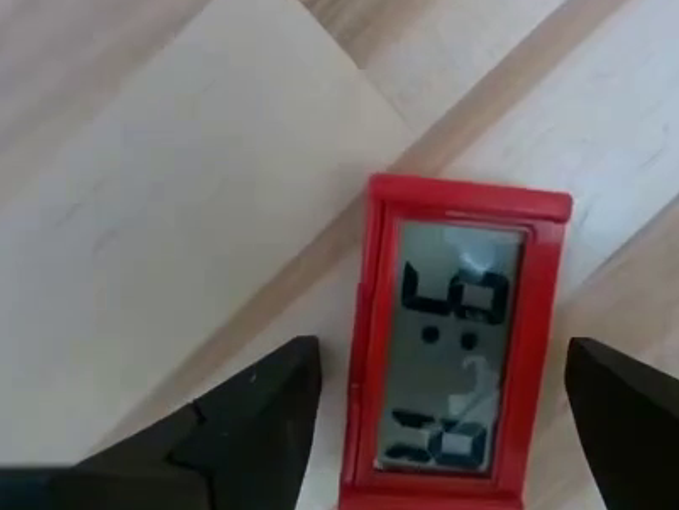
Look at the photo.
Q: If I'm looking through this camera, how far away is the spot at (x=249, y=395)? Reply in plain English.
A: Along the camera's viewing axis, the spot at (x=249, y=395) is 79mm out.
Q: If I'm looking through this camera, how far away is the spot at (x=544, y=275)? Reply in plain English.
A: Along the camera's viewing axis, the spot at (x=544, y=275) is 99mm out.
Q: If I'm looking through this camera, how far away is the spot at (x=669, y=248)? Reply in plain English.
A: Along the camera's viewing axis, the spot at (x=669, y=248) is 104mm out.
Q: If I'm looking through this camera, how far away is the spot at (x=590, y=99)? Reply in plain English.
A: Along the camera's viewing axis, the spot at (x=590, y=99) is 101mm out.
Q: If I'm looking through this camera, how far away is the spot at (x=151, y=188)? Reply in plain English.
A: Along the camera's viewing axis, the spot at (x=151, y=188) is 105mm out.
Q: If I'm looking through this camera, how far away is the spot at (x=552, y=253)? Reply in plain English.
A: Along the camera's viewing axis, the spot at (x=552, y=253) is 98mm out.
